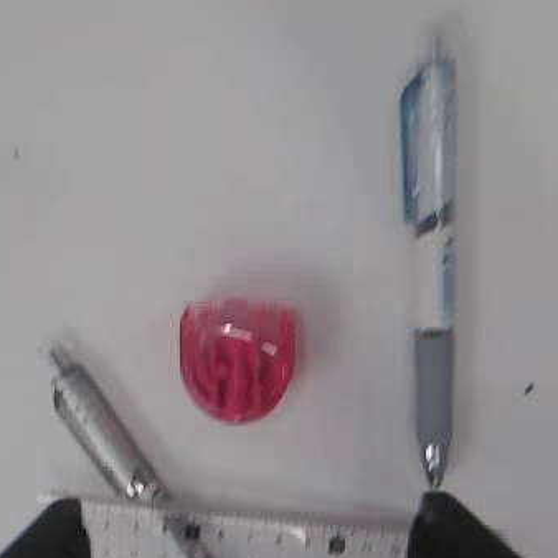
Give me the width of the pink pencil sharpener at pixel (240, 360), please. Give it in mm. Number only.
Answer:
37
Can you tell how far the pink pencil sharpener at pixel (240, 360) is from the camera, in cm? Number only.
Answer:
25.9
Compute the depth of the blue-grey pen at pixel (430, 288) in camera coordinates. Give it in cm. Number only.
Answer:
25.2
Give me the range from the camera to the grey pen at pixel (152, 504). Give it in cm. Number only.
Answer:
28.4
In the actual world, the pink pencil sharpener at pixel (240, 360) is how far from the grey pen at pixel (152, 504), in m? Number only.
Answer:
0.064
